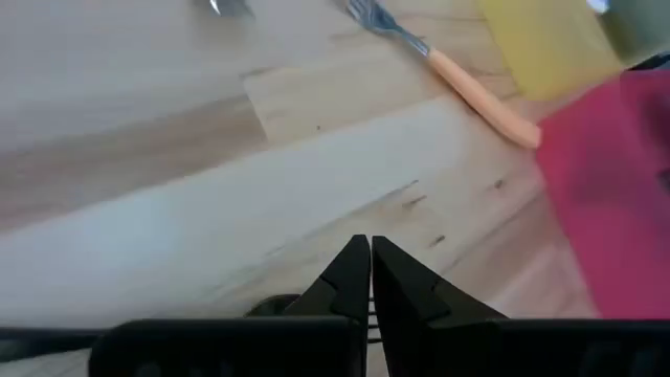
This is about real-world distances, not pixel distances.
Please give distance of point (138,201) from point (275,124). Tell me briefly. About 6.8 cm apart.
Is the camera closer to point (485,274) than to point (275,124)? no
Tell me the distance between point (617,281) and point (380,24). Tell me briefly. 24.2 cm or so.
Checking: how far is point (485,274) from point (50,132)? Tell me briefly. ~22.4 cm
